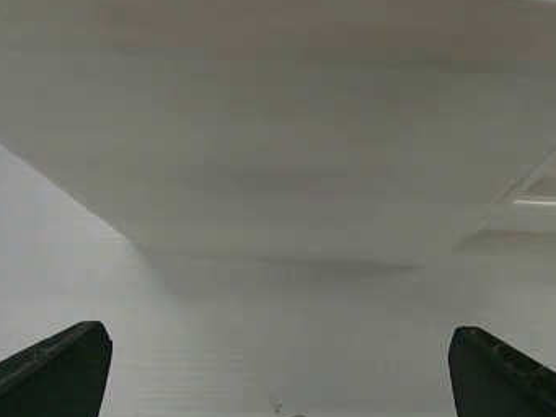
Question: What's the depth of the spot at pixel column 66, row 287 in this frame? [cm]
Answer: 35.5 centimetres

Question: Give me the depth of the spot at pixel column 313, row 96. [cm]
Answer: 14.5 centimetres

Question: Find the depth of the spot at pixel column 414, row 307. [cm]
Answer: 34.0 centimetres

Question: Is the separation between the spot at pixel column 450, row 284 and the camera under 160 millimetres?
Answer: No

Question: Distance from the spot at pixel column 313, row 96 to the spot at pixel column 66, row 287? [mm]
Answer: 254 millimetres

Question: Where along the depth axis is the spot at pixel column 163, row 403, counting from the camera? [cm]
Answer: 33.4 centimetres

